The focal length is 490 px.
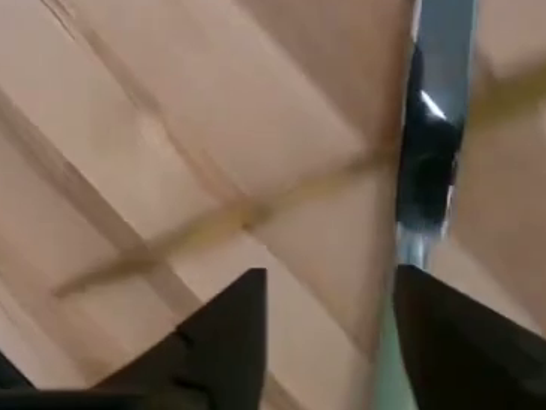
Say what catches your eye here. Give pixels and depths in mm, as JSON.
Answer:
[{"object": "green-handled knife", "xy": [428, 129], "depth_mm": 152}]

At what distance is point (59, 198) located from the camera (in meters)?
0.190

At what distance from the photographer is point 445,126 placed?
0.151 m

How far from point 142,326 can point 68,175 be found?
0.219ft

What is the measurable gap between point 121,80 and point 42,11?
3.7 centimetres

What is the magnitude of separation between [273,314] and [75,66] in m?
0.115

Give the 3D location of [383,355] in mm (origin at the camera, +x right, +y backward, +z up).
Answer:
(41, -176, -55)

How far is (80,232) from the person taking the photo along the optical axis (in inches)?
7.57

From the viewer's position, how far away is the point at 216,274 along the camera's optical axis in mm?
183

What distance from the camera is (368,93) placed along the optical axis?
15.4 cm

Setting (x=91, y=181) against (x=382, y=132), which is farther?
(x=91, y=181)

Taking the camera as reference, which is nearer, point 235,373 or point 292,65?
point 235,373

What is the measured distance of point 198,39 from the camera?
161 mm

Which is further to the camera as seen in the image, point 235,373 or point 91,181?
point 91,181

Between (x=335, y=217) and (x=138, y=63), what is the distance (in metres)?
0.086

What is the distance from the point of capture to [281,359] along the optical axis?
188 millimetres

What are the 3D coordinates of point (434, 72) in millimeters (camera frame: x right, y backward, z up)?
(50, -147, 41)

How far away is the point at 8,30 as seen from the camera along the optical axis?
176mm
